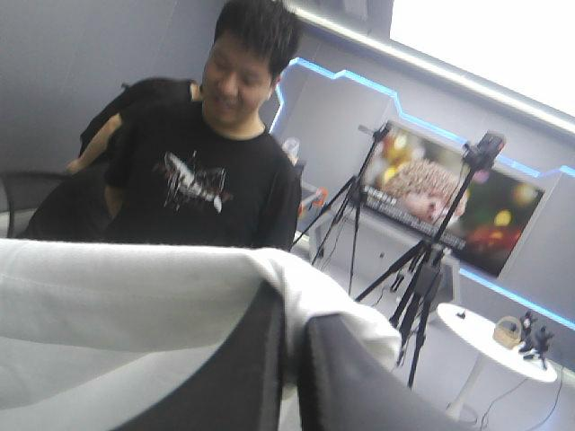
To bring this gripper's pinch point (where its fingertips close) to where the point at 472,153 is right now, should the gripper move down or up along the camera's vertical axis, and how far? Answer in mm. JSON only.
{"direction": "up", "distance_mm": 182}

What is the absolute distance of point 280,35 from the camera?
802 mm

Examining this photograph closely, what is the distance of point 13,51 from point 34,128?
1.619 feet

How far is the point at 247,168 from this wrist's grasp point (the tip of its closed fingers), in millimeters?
840

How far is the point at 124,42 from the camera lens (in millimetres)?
2945

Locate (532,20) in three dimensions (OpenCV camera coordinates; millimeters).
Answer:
(1573, -1120, 2869)

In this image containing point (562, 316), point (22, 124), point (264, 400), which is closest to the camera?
point (264, 400)

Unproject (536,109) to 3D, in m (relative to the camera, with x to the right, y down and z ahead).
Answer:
(2.340, -0.804, 4.193)

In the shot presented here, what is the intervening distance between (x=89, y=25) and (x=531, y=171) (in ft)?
13.579

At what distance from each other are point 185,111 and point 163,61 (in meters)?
2.645

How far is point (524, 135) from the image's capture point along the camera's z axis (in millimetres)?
4457

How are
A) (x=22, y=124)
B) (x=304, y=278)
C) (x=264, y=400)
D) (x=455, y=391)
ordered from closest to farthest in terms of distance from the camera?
(x=264, y=400)
(x=304, y=278)
(x=22, y=124)
(x=455, y=391)

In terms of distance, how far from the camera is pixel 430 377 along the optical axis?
11.414 ft

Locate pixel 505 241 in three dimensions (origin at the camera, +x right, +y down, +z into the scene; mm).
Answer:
(2259, 487, 4622)

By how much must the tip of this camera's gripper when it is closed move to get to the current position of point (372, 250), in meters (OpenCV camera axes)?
(0.940, 0.584, 4.750)

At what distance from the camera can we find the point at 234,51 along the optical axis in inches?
31.38

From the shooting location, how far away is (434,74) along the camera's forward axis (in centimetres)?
417.8

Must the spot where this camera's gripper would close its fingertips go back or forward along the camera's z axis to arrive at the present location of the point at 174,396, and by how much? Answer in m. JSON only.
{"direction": "back", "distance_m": 0.055}

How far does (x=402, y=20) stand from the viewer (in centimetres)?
343.0

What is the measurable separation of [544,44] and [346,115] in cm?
181.0

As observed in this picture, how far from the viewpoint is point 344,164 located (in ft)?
14.728

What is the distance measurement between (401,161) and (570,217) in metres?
1.649

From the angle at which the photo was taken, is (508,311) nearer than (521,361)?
No

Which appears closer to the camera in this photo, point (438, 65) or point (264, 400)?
point (264, 400)

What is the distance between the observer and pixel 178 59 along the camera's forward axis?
3.553m

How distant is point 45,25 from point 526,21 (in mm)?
2895

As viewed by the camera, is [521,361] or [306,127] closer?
[521,361]
